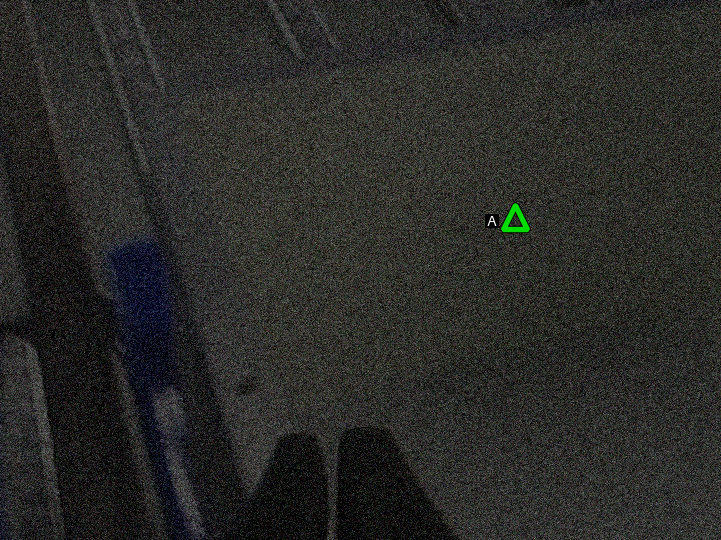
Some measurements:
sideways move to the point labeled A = 9 cm to the right
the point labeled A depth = 46 cm
